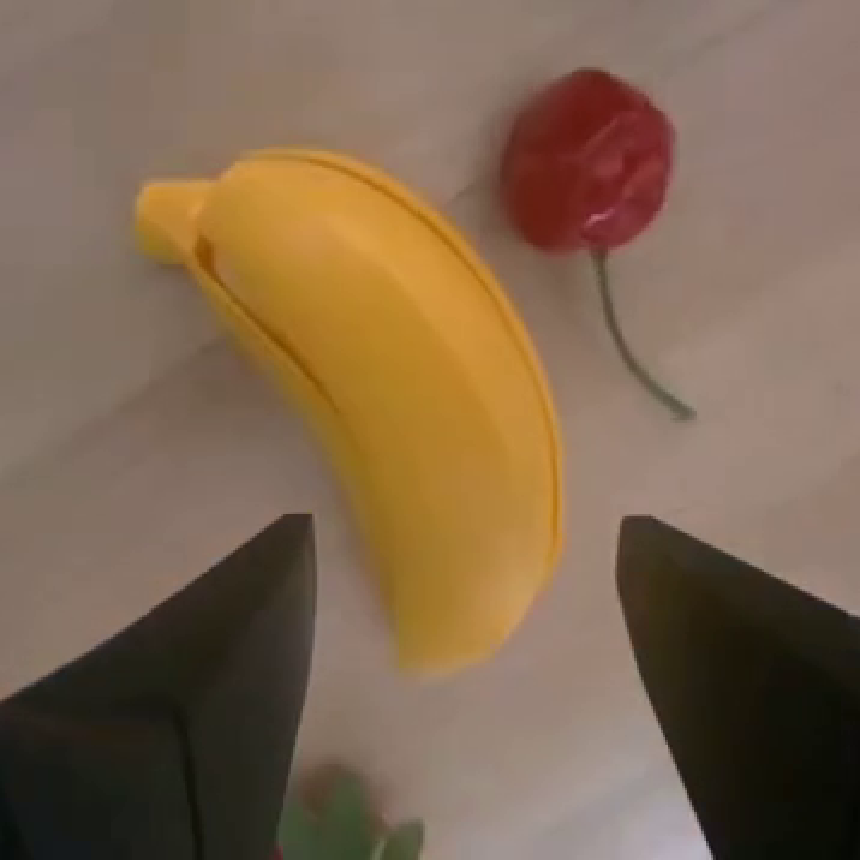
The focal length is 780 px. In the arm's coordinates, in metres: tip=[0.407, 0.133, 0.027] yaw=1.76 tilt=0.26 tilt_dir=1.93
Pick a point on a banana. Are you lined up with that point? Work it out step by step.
Banana: at (385, 402)
Spot straight below the gripper: (441, 547)
Error right in the image ≈ -0.008 m
Error up in the image ≈ 0.023 m
Image right, in the arm's axes = (cos(yaw), sin(yaw)) = (cos(1.76), sin(1.76)) = (-0.188, 0.982)
Image up, in the arm's axes = (-sin(yaw), cos(yaw)) = (-0.982, -0.188)
Move = error right × image right + error up × image up = -0.008 × (-0.188, 0.982) + 0.023 × (-0.982, -0.188) = (-0.021, -0.012) m
New position = tip + move = (0.407, 0.133) + (-0.021, -0.012) = (0.386, 0.121) m
Length of the move = √((-0.021)² + (-0.012)²) = 0.024 m
Lined up (within 0.02 m)? 0.024 ≥ 0.02, so no
